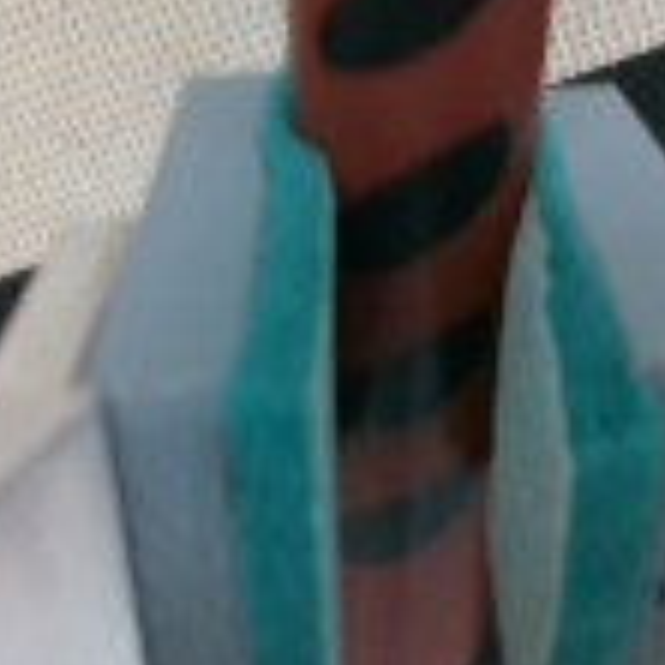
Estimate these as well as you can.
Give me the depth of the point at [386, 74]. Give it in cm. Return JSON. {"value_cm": 6.5}
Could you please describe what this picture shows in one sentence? A gripper with two padded grey jaws is holding a reddish-brown cylindrical object marked with dark slanted stripes.
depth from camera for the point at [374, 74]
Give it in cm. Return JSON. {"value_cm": 6.6}
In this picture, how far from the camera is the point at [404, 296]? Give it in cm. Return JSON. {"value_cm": 7.2}
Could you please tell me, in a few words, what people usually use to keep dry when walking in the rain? An umbrella or raincoat
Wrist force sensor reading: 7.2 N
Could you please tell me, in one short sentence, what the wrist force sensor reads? The wrist force sensor reads 7.2 N.
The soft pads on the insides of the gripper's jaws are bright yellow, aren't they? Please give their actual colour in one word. Teal
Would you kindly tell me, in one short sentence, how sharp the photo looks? The photo looks soft and rather blurry.
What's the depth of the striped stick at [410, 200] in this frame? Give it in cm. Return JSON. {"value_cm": 6.9}
